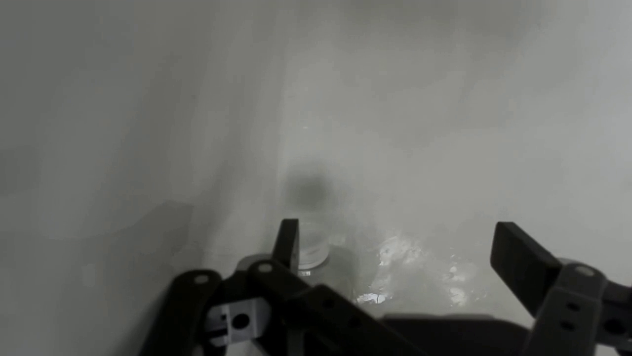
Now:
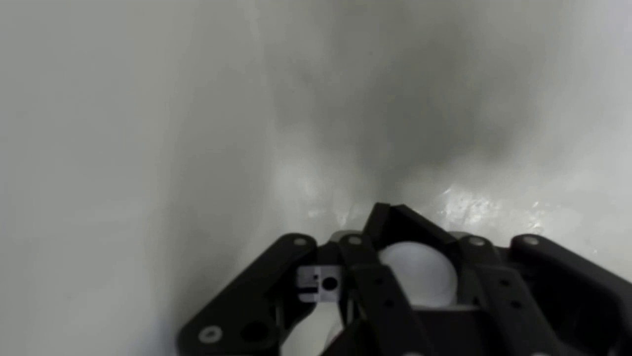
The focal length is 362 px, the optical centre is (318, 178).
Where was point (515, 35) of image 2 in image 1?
[454, 144]
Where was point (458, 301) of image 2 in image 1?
on the gripper
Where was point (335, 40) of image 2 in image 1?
[337, 119]
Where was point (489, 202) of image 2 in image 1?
[421, 250]
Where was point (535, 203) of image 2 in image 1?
[451, 256]
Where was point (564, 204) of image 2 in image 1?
[469, 260]
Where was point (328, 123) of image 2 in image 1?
[319, 174]
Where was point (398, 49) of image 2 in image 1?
[379, 135]
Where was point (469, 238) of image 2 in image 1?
on the gripper
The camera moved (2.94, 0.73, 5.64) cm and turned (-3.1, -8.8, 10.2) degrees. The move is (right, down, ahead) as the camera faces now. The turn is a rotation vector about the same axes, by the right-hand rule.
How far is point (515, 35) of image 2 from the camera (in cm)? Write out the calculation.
Same point in image 1: (454, 144)
Lens distortion: small
With the camera's turn undone = (454, 144) rotated by (3.1, 8.8, -10.2) degrees = (512, 90)
Parallax in y = 90 - 35 = 55 px
Pixels from centre = 90 - 178 = -88 px
Depth = (focal length * move down - pixels from centre * move ahead) / parallax = (362 * 0.73 - (-88) * 5.64) / 55 = (264.26 - (-496.32)) / 55 = 760.58 / 55 = 13.8 cm
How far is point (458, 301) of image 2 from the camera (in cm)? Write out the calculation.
Same point in image 1: it moves with the camera, so can't triangulate
Depth: about 9.4 cm
